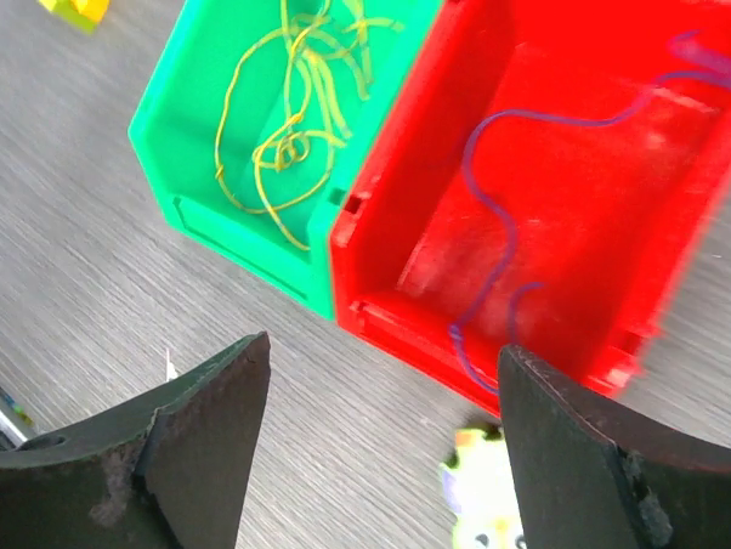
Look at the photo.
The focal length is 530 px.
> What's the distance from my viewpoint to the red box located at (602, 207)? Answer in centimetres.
25.0
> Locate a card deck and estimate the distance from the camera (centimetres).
Can't see any card deck
